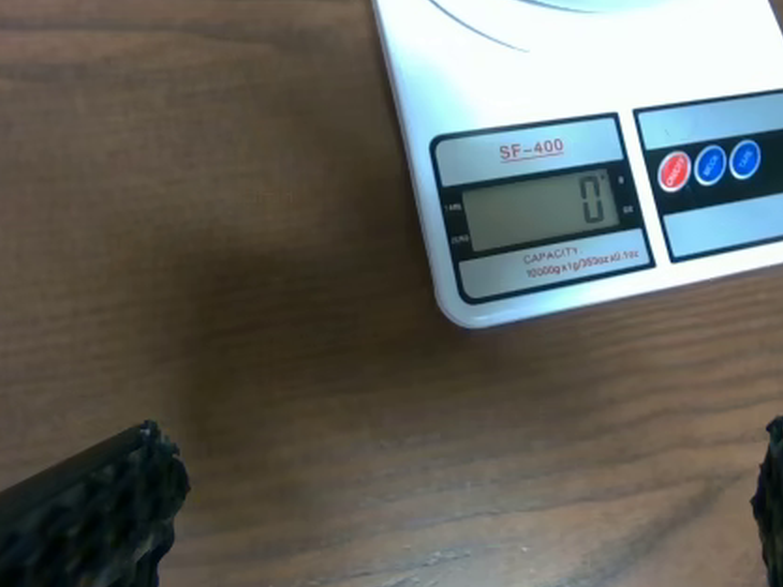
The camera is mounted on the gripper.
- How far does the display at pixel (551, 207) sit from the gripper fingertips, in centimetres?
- The gap from the gripper tips to the display at pixel (551, 207) is around 12.0 centimetres.
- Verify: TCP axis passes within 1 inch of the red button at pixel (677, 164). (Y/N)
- N
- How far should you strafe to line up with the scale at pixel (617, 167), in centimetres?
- Measured sideways from the fingers, the position of the scale at pixel (617, 167) is 4.9 centimetres to the right.
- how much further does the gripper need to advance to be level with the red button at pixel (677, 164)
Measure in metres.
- The approach-axis offset between the TCP and the red button at pixel (677, 164) is 0.135 metres.
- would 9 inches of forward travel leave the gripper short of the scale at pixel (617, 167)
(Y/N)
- N
